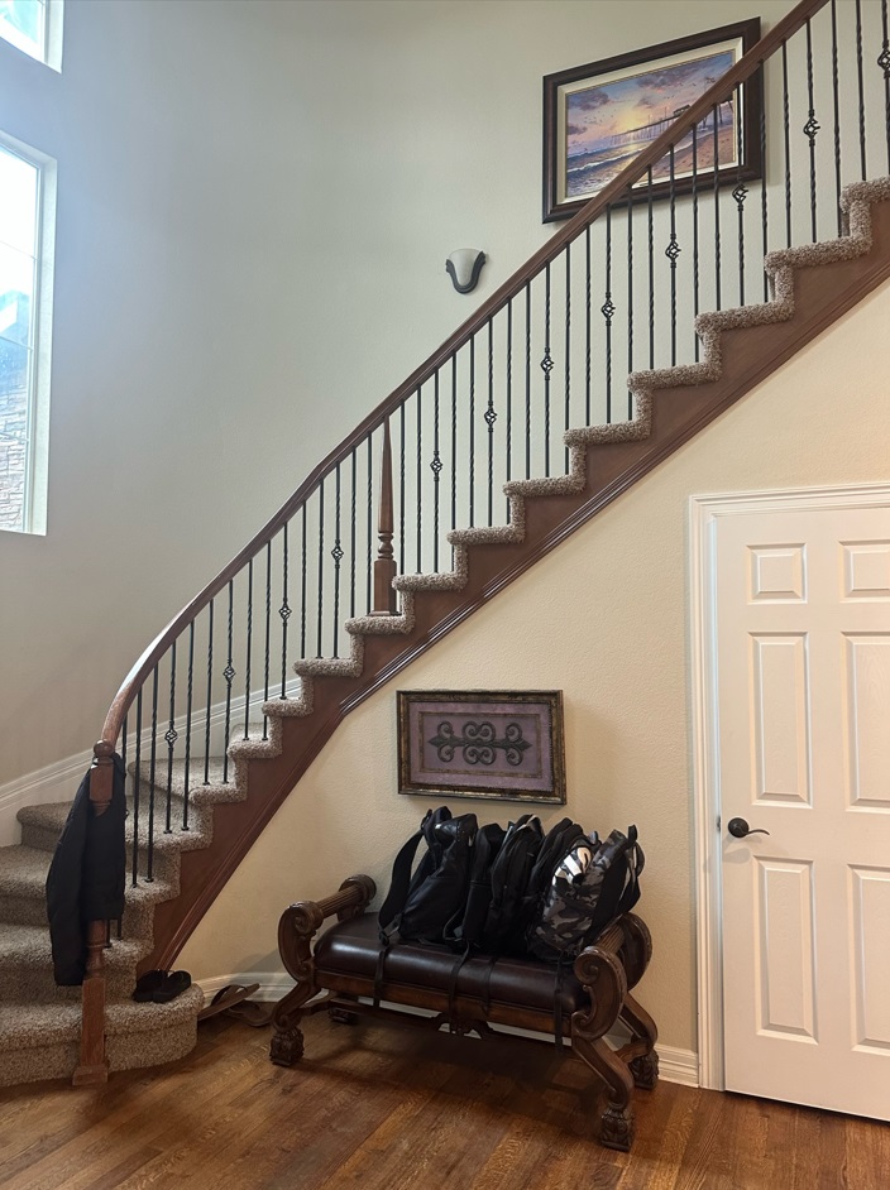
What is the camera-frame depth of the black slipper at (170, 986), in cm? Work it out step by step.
Opposite edges: (152, 1000), (190, 974)
True size parallel to the image plane: about 17.3 cm
Size in the image = sqrt((190 - 152)^2 + (1000 - 974)^2) = 46 px
Focal length: about 830 px
Distance from the camera = focal length * true size / size in the image = 830 * 17.3 / 46 = 312.2 cm
